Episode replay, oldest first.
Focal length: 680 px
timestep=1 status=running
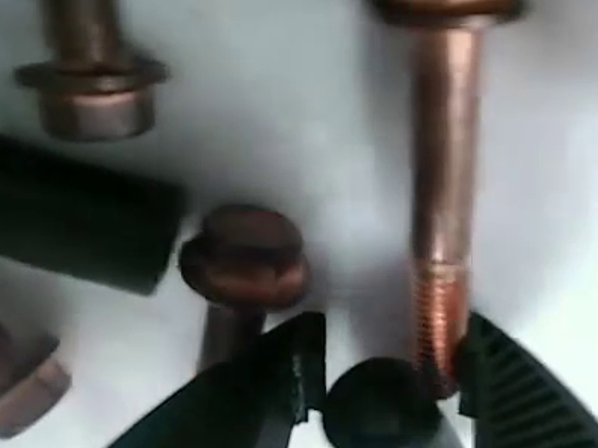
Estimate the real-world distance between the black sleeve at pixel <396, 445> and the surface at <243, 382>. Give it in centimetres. 2.8 centimetres
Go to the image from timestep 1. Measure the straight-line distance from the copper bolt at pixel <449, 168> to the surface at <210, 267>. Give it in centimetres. 4.0 centimetres
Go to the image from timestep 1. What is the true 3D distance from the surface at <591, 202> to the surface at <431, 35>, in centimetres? 4.1 centimetres
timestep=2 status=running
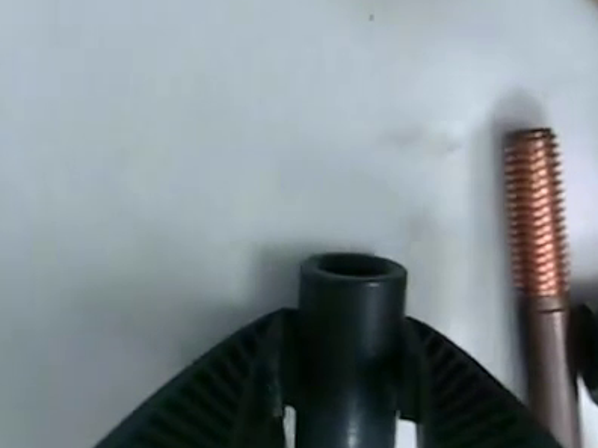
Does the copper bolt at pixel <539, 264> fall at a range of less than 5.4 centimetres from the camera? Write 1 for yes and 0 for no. 0
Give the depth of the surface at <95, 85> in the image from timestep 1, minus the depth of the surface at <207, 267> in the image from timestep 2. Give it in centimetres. -2.1 centimetres
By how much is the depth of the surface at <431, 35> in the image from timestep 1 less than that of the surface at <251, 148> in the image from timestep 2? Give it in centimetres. 2.2 centimetres
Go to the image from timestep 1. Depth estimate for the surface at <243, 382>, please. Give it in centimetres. 10.9 centimetres
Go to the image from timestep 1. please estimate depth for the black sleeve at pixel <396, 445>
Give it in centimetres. 11.4 centimetres
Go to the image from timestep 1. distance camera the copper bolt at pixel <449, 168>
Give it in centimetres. 10.1 centimetres
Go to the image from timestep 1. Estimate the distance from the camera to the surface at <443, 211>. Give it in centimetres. 10.4 centimetres
